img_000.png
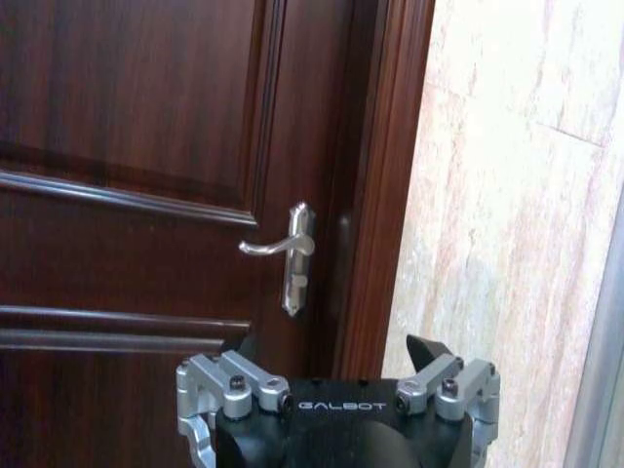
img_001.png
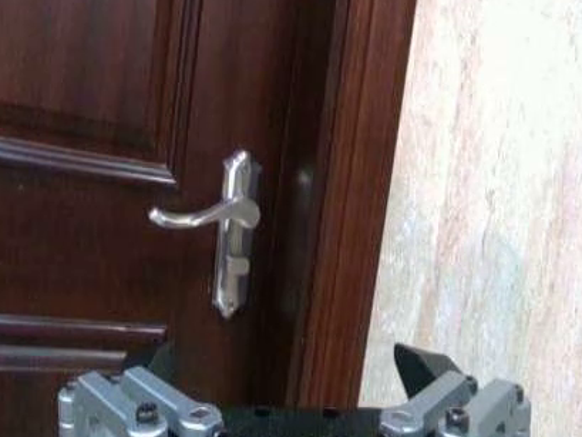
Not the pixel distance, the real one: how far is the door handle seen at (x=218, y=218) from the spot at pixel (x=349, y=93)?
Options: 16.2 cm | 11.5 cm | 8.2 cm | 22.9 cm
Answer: 16.2 cm
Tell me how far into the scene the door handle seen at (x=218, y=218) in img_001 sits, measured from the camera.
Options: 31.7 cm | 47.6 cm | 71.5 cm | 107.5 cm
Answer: 47.6 cm
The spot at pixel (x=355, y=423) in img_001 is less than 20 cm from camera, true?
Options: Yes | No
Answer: Yes
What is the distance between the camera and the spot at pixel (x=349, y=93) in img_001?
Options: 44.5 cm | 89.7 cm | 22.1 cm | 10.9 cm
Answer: 44.5 cm
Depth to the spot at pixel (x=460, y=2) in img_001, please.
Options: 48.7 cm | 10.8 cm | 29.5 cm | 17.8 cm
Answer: 48.7 cm
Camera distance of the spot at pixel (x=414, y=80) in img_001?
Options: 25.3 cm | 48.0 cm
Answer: 48.0 cm
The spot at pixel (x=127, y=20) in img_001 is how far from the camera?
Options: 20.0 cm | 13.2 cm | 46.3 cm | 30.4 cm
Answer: 46.3 cm
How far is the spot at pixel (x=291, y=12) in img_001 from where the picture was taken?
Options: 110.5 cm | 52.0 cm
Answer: 52.0 cm
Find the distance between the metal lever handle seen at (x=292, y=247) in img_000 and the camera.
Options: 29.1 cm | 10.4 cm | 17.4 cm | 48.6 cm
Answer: 48.6 cm
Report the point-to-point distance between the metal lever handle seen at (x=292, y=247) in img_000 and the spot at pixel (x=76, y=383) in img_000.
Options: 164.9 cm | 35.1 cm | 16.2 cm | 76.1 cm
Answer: 35.1 cm
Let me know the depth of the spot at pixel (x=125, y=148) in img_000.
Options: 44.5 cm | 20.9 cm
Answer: 44.5 cm
